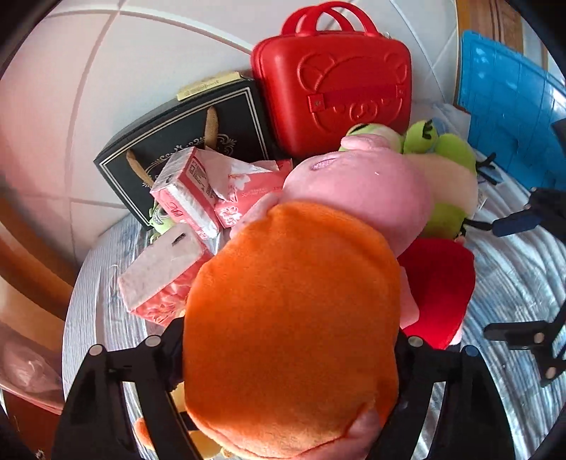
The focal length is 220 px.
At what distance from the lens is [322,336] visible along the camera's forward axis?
0.067m

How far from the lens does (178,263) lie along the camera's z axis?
158 mm

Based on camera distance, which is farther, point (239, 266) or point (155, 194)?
point (155, 194)

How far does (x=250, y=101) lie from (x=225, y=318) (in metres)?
0.305

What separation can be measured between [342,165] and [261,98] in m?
0.269

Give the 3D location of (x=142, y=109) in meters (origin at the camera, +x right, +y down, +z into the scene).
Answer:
(-0.271, -0.252, 0.300)

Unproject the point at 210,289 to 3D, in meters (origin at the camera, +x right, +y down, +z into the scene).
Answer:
(-0.029, 0.020, 0.083)

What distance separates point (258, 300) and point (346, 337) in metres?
0.034

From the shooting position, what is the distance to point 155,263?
0.532 ft

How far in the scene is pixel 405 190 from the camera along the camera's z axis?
0.331ft

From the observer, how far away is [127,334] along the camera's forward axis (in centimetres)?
24.5

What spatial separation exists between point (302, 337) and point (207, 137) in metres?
0.301

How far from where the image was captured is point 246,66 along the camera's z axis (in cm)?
33.0

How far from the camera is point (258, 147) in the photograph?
1.099ft

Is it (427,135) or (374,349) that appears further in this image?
(427,135)

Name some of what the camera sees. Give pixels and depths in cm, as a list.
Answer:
- black box (184, 141): 27.8 cm
- orange-dressed pig plush (293, 318): 7.1 cm

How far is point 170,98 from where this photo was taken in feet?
1.030
